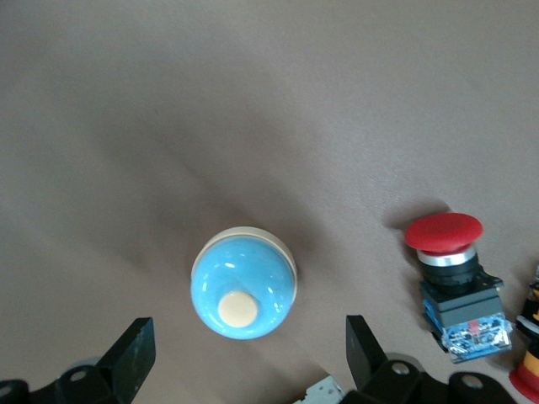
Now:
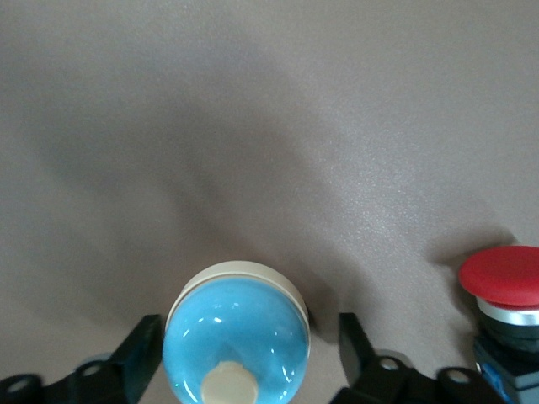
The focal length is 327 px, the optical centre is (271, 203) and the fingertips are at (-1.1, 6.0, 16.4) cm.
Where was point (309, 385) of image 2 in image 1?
[298, 320]
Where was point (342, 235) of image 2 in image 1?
[319, 206]
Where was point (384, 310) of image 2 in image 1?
[352, 263]
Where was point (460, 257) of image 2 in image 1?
[408, 223]
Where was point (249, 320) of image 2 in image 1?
[251, 265]
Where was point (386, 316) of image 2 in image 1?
[354, 267]
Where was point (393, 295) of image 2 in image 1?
[359, 252]
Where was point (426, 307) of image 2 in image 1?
[384, 260]
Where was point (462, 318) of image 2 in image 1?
[411, 269]
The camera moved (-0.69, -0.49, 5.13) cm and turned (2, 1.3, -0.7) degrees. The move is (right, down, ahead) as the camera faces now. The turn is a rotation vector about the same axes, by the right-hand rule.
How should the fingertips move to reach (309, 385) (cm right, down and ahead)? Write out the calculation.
Match in image 1: (298, 320)
Lens distortion: small
With the camera's turn undone = (298, 320) rotated by (-2, -1.3, 0.7) degrees = (289, 333)
Parallax in y = 333 - 385 = -52 px
Pixels from centre = 333 - 203 = 130 px
Depth = (focal length × move down - pixels from centre × move ahead) / parallax = (327 × (-0.49) - 130 × 5.13) / (-52) = (-160.23 - 666.9) / (-52) = -827.13 / (-52) = 15.9 cm
Right of the camera ≈ 1.9 cm
Down from the camera ≈ 9.0 cm
Offset = (right, down, depth) - fingertips = (1.9, 9.0, 15.9) - (-1.1, 6.0, 16.4) = (3.0, 3.0, -0.5) cm
Would the fingertips close on that exact spot? no
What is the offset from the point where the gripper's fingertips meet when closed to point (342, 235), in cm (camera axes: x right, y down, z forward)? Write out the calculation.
Match in image 1: (319, 206)
Lens distortion: small
With the camera's turn undone = (319, 206) rotated by (-2, -1.3, 0.7) degrees = (311, 218)
Parallax in x = 311 - 342 = -31 px
Pixels from centre = 311 - 271 = 40 px
Depth = (focal length × move right - pixels from centre × move ahead) / parallax = (327 × (-0.69) - 40 × 5.13) / (-31) = (-225.63 - 205.2) / (-31) = -430.83 / (-31) = 13.9 cm
Right of the camera = (x - centre x) × depth / focal length = (342 - 271) × 13.9 / 327 = 3.0 cm
Down from the camera = (y - centre y) × depth / focal length = (235 - 203) × 13.9 / 327 = 1.4 cm
Offset = (right, down, depth) - fingertips = (3.0, 1.4, 13.9) - (-1.1, 6.0, 16.4) = (4.1, -4.6, -2.5) cm
Would the fingertips close on that exact spot? no
